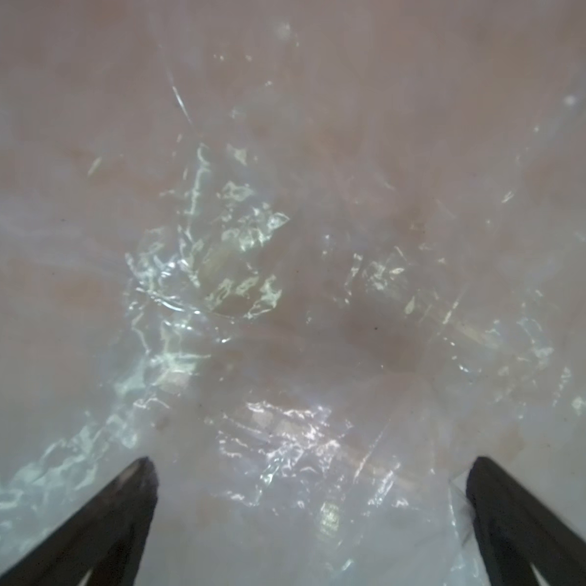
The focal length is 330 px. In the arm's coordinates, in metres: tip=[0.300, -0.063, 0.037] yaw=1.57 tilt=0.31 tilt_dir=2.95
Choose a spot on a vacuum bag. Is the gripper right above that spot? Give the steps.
Vacuum bag: at (309, 254)
Going straight down, the gripper lands at: (313, 424)
Gap right in the picture ≈ -0.001 m
Gap up in the picture ≈ 0.057 m
Picture right, in the arm's axes = (cos(yaw), sin(yaw)) = (cos(1.57), sin(1.57)) = (0.001, 1.000)
Picture up, in the arm's axes = (-sin(yaw), cos(yaw)) = (-1.000, 0.001)
Move = gap right * picture right + gap up * picture up = -0.001 * (0.001, 1.000) + 0.057 * (-1.000, 0.001) = (-0.057, -0.001) m
New position = tip + move = (0.300, -0.063) + (-0.057, -0.001) = (0.243, -0.064) m
Distance to move = sqrt((-0.057)^2 + (-0.001)^2) = 0.057 m
Lined up (within 0.02 m)? 0.057 >= 0.02, so no
